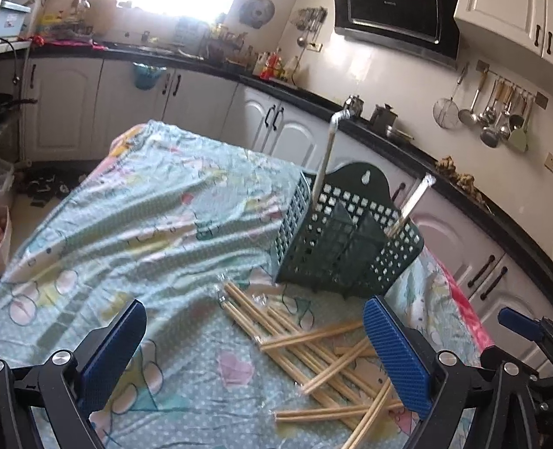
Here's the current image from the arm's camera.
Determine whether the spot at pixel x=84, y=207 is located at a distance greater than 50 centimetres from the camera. nope
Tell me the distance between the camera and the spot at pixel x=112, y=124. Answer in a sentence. It's about 117.7 centimetres away.
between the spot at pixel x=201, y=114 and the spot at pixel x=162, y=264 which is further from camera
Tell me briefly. Looks like the spot at pixel x=201, y=114.
